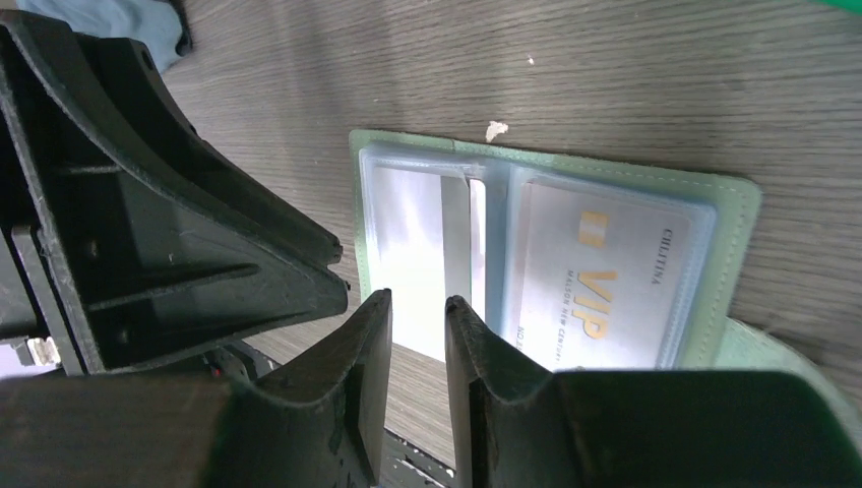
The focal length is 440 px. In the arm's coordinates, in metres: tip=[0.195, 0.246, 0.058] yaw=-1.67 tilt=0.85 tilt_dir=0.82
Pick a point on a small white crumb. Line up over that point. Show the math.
Small white crumb: pixel (496, 129)
Going straight down, the gripper lands at: (476, 269)
Error right in the picture ≈ -0.002 m
Error up in the picture ≈ 0.052 m
Picture right, in the arm's axes = (cos(yaw), sin(yaw)) = (cos(-1.67), sin(-1.67)) = (-0.099, -0.995)
Picture up, in the arm's axes = (-sin(yaw), cos(yaw)) = (0.995, -0.099)
Move = error right × picture right + error up × picture up = -0.002 × (-0.099, -0.995) + 0.052 × (0.995, -0.099) = (0.052, -0.003) m
New position = tip + move = (0.195, 0.246) + (0.052, -0.003) = (0.247, 0.243) m
Length of the move = √(0.052² + (-0.003)²) = 0.052 m
Lined up already (within 0.02 m)? 0.052 ≥ 0.02, so no
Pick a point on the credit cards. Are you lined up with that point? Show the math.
Credit cards: pixel (600, 290)
Going straight down, the gripper lands at: (476, 269)
Error right in the picture ≈ 0.047 m
Error up in the picture ≈ 0.006 m, ignoring height (the point only appears below the landing spot because of the viewpoint)
Picture right, in the arm's axes = (cos(yaw), sin(yaw)) = (cos(-1.67), sin(-1.67)) = (-0.099, -0.995)
Picture up, in the arm's axes = (-sin(yaw), cos(yaw)) = (0.995, -0.099)
Move = error right × picture right + error up × picture up = 0.047 × (-0.099, -0.995) + 0.006 × (0.995, -0.099) = (0.001, -0.047) m
New position = tip + move = (0.195, 0.246) + (0.001, -0.047) = (0.196, 0.199) m
Length of the move = √(0.001² + (-0.047)²) = 0.047 m
Lined up (within 0.02 m)? 0.047 ≥ 0.02, so no
